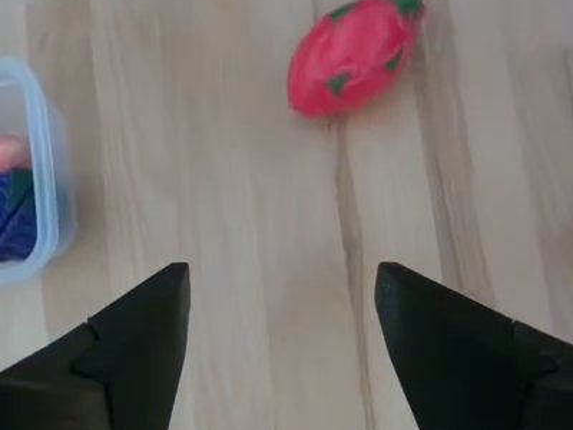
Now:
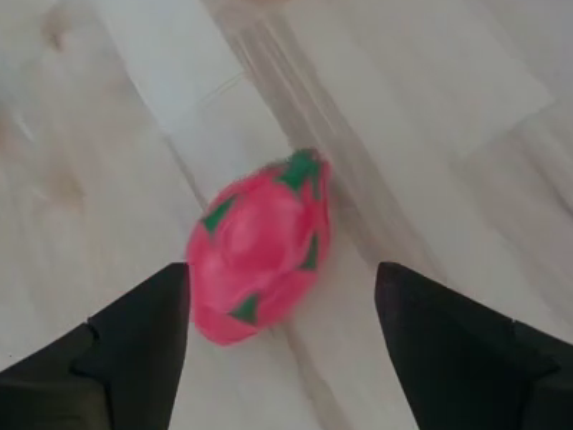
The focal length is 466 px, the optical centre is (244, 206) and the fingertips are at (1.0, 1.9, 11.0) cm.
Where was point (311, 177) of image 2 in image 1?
[412, 11]
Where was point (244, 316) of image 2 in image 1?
[333, 88]
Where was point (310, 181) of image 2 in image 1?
[411, 10]
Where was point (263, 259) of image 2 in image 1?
[361, 49]
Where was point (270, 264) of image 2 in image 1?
[364, 54]
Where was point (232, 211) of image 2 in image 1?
[352, 10]
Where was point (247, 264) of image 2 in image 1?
[349, 49]
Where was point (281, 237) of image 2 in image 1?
[379, 39]
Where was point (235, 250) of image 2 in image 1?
[345, 37]
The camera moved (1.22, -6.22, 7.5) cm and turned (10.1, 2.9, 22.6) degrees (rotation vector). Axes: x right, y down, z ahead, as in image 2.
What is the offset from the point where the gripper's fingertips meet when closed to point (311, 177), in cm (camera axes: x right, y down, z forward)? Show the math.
Match in image 1: (412, 11)
Lens distortion: small
Corrected for the turn = (412, 11) rotated by (-10.1, -2.9, -22.6) degrees = (311, 61)
Parallax in y = 61 - 177 = -116 px
Pixels from centre = 61 - 206 = -145 px
Depth = (focal length * move down - pixels from centre * move ahead) / parallax = (466 * (-6.22) - (-145) * 7.5) / (-116) = (-2898.52 - (-1087.5)) / (-116) = -1811.02 / (-116) = 15.6 cm
Right of the camera = (x - centre x) * depth / focal length = (311 - 244) * 15.6 / 466 = 2.2 cm
Down from the camera = (y - centre y) * depth / focal length = (177 - 206) * 15.6 / 466 = -1.0 cm
Offset = (right, down, depth) - fingertips = (2.2, -1.0, 15.6) - (1.0, 1.9, 11.0) = (1.2, -2.9, 4.6) cm
Between the fingers? no
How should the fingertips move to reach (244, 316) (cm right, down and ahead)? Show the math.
Match in image 1: (333, 88)
Lens distortion: small
Corrected for the turn = (333, 88) rotated by (-10.1, -2.9, -22.6) degrees = (272, 152)
Parallax in y = 152 - 316 = -164 px
Pixels from centre = 152 - 206 = -54 px
Depth = (focal length * move down - pixels from centre * move ahead) / parallax = (466 * (-6.22) - (-54) * 7.5) / (-164) = (-2898.52 - (-405)) / (-164) = -2493.52 / (-164) = 15.2 cm
Right of the camera = (x - centre x) * depth / focal length = (244 - 244) * 15.2 / 466 = 0.0 cm
Down from the camera = (y - centre y) * depth / focal length = (316 - 206) * 15.2 / 466 = 3.6 cm
Offset = (right, down, depth) - fingertips = (0.0, 3.6, 15.2) - (1.0, 1.9, 11.0) = (-1.0, 1.7, 4.2) cm
Between the fingers? no
